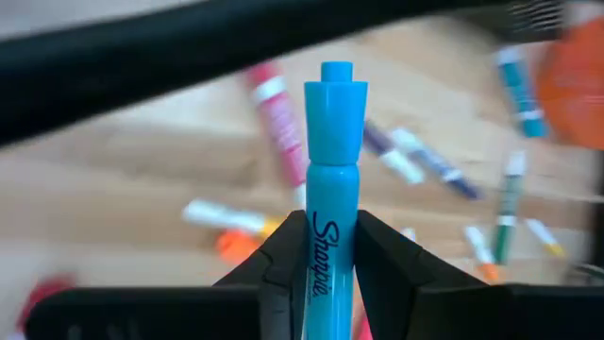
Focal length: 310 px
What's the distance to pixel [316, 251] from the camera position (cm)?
9.4cm
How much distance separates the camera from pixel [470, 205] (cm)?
32.9cm
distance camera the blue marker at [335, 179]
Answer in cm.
8.8cm
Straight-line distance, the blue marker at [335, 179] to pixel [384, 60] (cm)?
21.6cm
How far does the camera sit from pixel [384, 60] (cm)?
26.9cm
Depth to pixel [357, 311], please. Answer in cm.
26.3cm
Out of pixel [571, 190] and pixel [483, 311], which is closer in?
pixel [483, 311]
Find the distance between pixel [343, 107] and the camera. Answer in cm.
8.3cm
